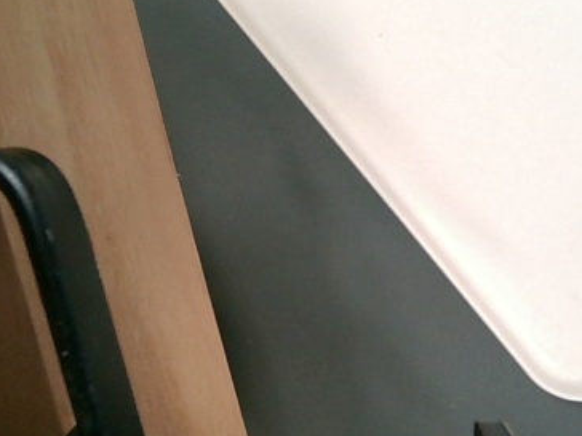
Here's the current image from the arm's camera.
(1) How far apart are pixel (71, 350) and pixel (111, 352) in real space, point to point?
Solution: 0.9 centimeters
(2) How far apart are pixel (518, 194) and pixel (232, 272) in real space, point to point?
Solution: 19.8 centimeters
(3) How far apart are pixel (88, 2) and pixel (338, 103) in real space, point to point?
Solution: 18.5 centimeters
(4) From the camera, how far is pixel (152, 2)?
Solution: 42.0 centimeters
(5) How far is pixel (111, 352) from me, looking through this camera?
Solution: 13.1 centimeters
